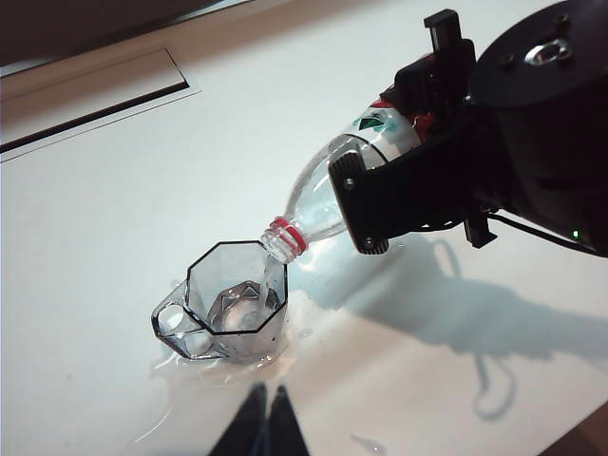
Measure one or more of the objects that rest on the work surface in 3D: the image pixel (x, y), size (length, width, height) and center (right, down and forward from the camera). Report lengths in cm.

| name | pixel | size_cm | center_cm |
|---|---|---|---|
| clear plastic cup | [231, 302] | [9.8, 7.8, 10.4] | [-6.3, 7.0, 37.3] |

